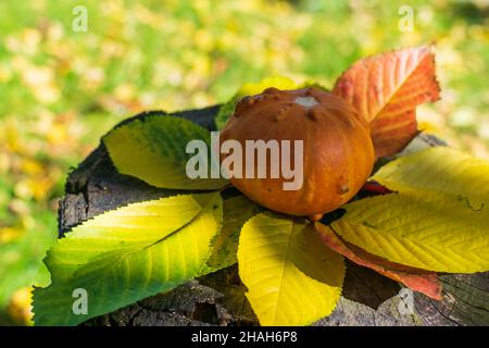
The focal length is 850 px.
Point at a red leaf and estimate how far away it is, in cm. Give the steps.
Pixel: (383, 264)
Opposite edges: (315, 228), (440, 291)
Size in the image = sqrt((440 - 315)**2 + (291 - 228)**2) = 140 px
Actual size ~ 7.8 cm
Depth = focal length * actual size / size in the image = 850 * 7.8 / 140 = 47.4 cm
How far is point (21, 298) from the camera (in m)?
0.728
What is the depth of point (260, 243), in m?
0.482
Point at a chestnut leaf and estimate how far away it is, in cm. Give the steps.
Pixel: (127, 256)
Opposite edges: (34, 303), (221, 210)
Size in the image = sqrt((221 - 34)**2 + (303 - 210)**2) = 209 px
Actual size ~ 11.7 cm
Depth = focal length * actual size / size in the image = 850 * 11.7 / 209 = 47.6 cm
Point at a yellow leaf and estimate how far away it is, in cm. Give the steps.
Pixel: (161, 152)
Opposite edges: (104, 136), (226, 181)
Size in the image = sqrt((226 - 104)**2 + (181 - 136)**2) = 130 px
Actual size ~ 8.7 cm
Depth = focal length * actual size / size in the image = 850 * 8.7 / 130 = 56.9 cm
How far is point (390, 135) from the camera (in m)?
0.574
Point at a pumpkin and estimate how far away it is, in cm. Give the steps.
Pixel: (318, 157)
Opposite edges: (234, 112), (365, 181)
Size in the image = sqrt((365 - 234)**2 + (181 - 112)**2) = 148 px
Actual size ~ 8.7 cm
Depth = focal length * actual size / size in the image = 850 * 8.7 / 148 = 50.0 cm
